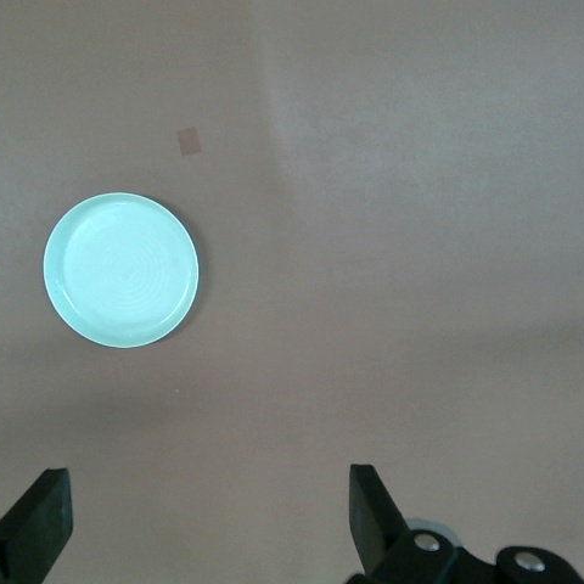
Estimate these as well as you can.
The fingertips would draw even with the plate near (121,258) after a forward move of 41.5 cm.
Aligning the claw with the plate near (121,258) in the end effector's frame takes 13.7 cm to the left and 7.3 cm up.
